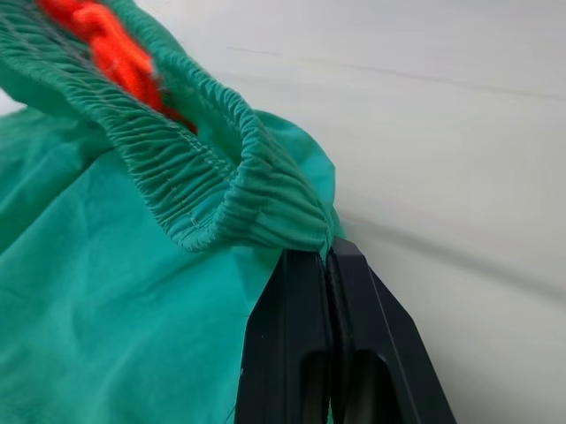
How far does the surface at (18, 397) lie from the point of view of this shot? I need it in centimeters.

13.9 cm

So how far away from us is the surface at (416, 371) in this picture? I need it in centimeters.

5.7 cm

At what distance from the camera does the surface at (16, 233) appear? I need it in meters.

0.177 m

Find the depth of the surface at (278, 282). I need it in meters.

0.069 m

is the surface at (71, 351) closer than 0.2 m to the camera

Yep

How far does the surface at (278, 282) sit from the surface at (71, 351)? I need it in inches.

4.6 in

